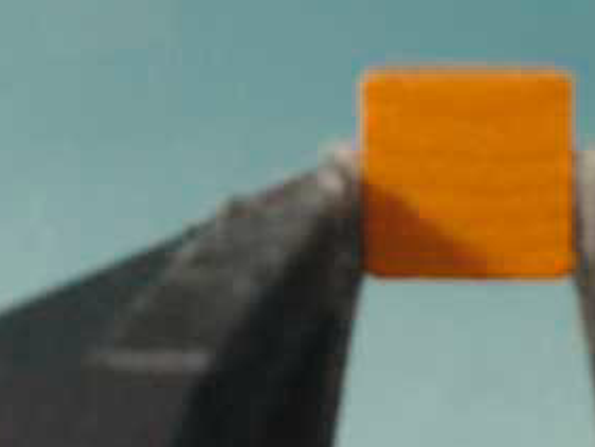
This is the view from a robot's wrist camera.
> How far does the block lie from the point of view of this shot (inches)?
~6.0 inches.
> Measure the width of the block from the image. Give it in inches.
~0.9 inches.
